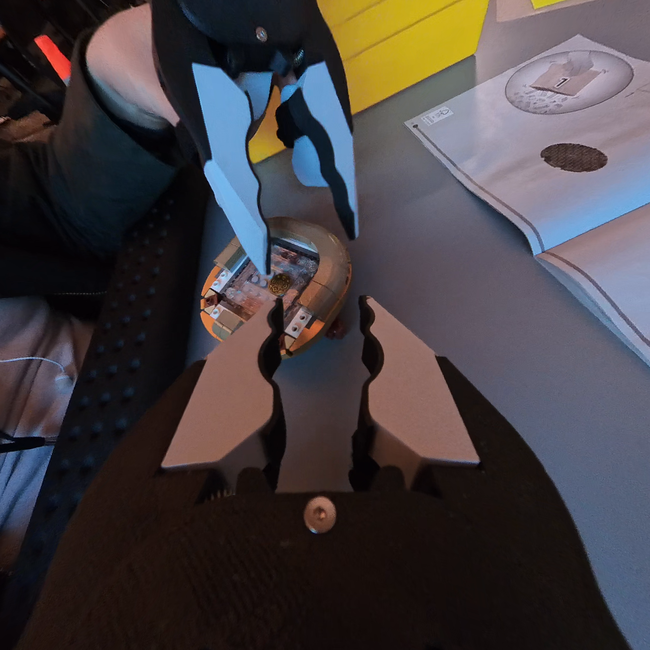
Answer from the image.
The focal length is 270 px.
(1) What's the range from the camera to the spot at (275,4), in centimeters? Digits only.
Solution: 14
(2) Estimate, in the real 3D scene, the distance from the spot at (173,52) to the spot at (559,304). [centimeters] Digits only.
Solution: 24
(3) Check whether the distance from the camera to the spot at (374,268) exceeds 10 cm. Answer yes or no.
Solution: Yes
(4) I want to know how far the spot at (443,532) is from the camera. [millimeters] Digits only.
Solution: 48
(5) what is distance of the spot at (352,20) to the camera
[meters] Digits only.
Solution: 0.23
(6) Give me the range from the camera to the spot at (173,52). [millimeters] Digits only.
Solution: 123
